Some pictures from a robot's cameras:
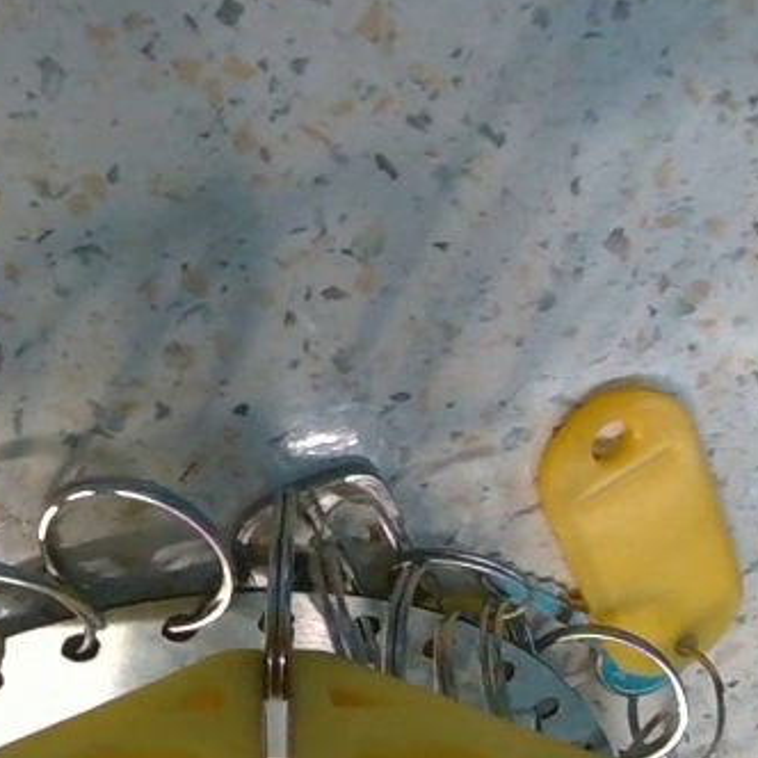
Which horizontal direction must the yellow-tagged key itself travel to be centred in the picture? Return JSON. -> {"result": "left"}
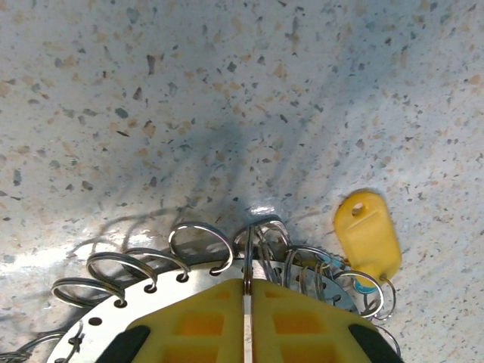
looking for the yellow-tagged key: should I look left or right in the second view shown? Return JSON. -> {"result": "right"}
